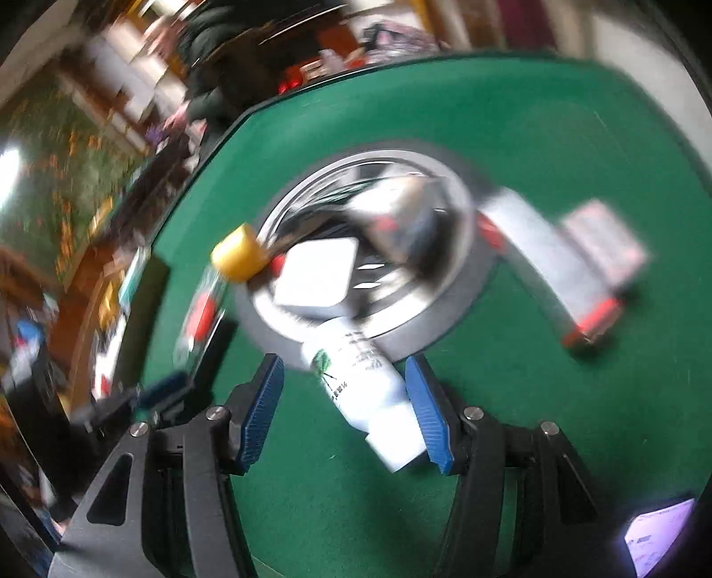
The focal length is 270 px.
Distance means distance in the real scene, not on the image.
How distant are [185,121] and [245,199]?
2.954 feet

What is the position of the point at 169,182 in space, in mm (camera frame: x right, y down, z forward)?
(-1228, -808, 1592)

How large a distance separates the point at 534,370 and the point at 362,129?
294mm

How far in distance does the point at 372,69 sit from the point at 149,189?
4.938 feet

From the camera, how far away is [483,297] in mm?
141

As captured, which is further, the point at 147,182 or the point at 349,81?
the point at 147,182

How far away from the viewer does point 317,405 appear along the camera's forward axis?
0.154 metres

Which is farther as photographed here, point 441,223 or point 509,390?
point 441,223

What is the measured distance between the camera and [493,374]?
0.120 meters

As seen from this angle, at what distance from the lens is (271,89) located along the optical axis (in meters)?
0.837

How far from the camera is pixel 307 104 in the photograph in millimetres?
403

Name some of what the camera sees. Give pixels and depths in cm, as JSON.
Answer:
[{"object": "white bottle", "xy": [361, 383], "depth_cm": 11.7}]

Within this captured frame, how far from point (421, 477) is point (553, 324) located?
10.5cm

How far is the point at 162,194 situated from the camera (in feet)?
5.167

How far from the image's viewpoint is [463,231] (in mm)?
164

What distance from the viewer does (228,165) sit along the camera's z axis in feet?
1.338

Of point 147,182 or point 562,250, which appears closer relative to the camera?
point 562,250

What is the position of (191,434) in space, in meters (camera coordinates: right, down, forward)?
(-0.041, 0.039, 0.061)
